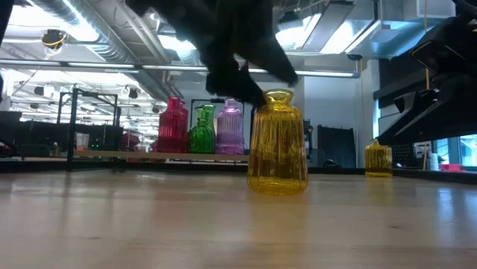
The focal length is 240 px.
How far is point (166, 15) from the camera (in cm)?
28.2
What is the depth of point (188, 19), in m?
0.268
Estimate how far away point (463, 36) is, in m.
0.237
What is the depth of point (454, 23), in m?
0.239
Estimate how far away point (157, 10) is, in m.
0.289
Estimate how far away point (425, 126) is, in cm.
24.3
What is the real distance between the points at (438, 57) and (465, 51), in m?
0.026
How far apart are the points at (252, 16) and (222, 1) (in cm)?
3.5
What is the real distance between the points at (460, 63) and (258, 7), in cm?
22.2
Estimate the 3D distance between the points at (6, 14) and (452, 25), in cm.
60.4
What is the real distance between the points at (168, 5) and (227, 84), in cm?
11.3
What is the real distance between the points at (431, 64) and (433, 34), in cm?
4.3
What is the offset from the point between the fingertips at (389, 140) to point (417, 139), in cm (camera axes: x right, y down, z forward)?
1.3, -0.1, -2.4
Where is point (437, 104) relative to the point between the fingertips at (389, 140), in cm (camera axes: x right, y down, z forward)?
2.8, -3.5, -3.2
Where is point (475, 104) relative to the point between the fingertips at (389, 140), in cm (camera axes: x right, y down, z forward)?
5.0, -3.3, -4.7
